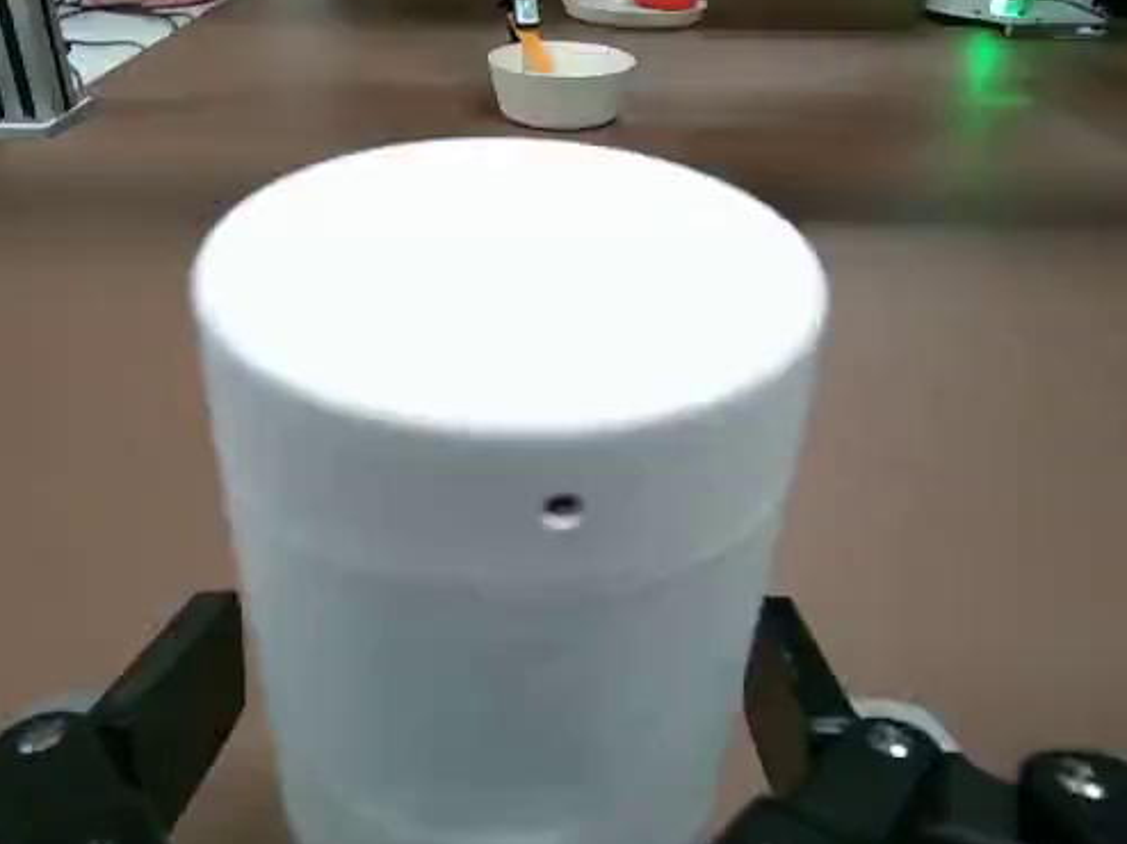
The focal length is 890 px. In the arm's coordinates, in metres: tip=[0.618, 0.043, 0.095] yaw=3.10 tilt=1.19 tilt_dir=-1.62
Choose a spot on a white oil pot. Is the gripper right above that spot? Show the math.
White oil pot: at (512, 496)
Going straight down, the gripper lands at: (500, 609)
Gap right in the picture ≈ 0.006 m
Gap up in the picture ≈ -0.054 m, ignoring height (the point only appears above the landing spot because of the viewpoint)
Picture right, in the arm's axes = (cos(yaw), sin(yaw)) = (cos(3.10), sin(3.10)) = (-0.999, 0.042)
Picture up, in the arm's axes = (-sin(yaw), cos(yaw)) = (-0.042, -0.999)
Move = gap right * picture right + gap up * picture up = 0.006 * (-0.999, 0.042) + (-0.054) * (-0.042, -0.999) = (-0.004, 0.054) m
Goal = tip + move = (0.618, 0.043) + (-0.004, 0.054) = (0.614, 0.097) m
Distance to move = sqrt((-0.004)^2 + 0.054^2) = 0.054 m
Lined up (within 0.02 m)? 0.054 >= 0.02, so no
